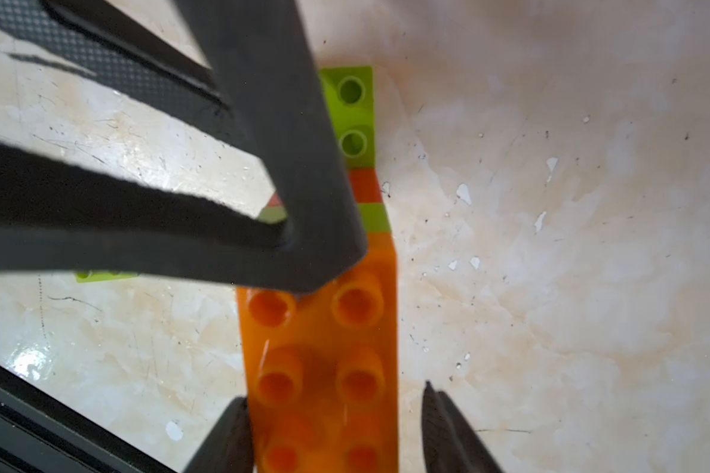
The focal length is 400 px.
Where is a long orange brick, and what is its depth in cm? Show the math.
Pixel: (323, 402)
Opposite edges: (248, 389), (397, 386)
Size in the image = √((397 − 248)² + (389 − 386)²) = 149 px
Physical size ≈ 3.0 cm
Distance = focal length × physical size / size in the image = 400 × 3.0 / 149 = 8.1 cm
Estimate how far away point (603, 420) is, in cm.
22.9
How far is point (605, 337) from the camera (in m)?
0.216
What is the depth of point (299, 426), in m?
0.084
